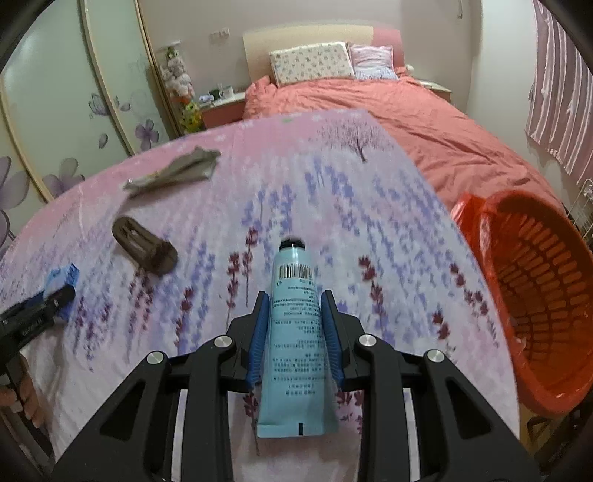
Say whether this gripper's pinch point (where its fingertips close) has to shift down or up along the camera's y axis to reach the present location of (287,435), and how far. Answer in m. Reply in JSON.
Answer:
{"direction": "down", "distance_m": 0.037}

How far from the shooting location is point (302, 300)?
0.11 meters

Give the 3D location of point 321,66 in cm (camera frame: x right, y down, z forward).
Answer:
(20.3, -145.9, 150.0)

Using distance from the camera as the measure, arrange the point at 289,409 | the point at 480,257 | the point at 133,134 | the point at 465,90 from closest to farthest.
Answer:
the point at 289,409, the point at 480,257, the point at 133,134, the point at 465,90

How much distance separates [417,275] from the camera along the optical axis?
14.0cm

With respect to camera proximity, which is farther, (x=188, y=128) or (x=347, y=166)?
(x=188, y=128)

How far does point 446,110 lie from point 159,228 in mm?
1627

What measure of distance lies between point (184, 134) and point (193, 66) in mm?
720

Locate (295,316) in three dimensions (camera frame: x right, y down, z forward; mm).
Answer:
(-1, 35, 103)

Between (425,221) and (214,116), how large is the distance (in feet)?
6.65

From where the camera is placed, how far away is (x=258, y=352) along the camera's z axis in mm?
79

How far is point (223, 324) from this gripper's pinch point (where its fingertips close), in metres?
0.05

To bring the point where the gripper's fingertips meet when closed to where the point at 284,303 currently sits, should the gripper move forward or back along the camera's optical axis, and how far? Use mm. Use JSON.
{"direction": "back", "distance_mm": 21}

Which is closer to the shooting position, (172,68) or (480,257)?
(480,257)

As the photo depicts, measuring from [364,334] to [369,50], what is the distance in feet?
7.69

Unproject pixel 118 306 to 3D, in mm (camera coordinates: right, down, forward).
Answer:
(-155, 57, 149)

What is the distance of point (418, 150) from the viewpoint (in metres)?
0.74

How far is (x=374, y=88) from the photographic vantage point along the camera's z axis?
1.37m

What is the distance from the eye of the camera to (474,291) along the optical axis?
12.4 centimetres

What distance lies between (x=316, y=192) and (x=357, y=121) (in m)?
0.20

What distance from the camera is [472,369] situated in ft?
0.30

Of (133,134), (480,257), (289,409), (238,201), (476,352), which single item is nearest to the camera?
(289,409)

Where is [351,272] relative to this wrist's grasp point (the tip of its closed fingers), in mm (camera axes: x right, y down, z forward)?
(35, -16, 21)

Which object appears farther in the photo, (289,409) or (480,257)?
(480,257)

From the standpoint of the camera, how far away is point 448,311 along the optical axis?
4.73 inches

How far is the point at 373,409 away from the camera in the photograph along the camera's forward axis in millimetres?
47

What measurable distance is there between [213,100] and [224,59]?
44.4 cm
